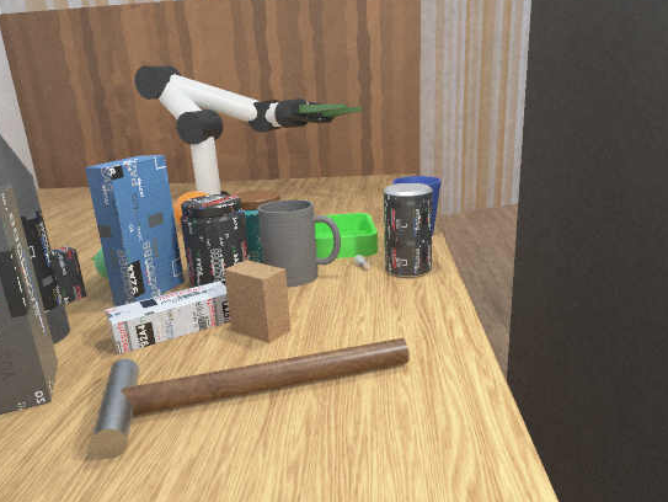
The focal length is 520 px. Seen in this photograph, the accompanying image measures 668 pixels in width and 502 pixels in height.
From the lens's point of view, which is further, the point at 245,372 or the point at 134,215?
the point at 134,215

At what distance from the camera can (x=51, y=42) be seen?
1428 millimetres

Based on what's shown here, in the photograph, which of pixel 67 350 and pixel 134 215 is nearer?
pixel 67 350

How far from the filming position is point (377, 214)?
105.6 centimetres

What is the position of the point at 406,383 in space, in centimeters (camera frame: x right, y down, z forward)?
(6.7, 12.2, 47.3)

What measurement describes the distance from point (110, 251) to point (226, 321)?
18.1 cm

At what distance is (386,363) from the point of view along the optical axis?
0.49 meters

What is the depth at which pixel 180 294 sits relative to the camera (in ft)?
1.99

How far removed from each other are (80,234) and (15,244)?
631mm

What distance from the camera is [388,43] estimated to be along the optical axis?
1367 mm

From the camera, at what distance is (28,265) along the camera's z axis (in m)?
0.49

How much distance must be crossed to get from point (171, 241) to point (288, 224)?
0.17 metres

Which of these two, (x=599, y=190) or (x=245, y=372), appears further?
(x=599, y=190)

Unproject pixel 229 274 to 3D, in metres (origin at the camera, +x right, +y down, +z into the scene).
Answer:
(-0.115, 0.027, 0.567)

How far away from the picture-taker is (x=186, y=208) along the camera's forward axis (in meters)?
0.68

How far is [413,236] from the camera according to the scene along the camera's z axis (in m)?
0.69

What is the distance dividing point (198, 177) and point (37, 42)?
732 mm
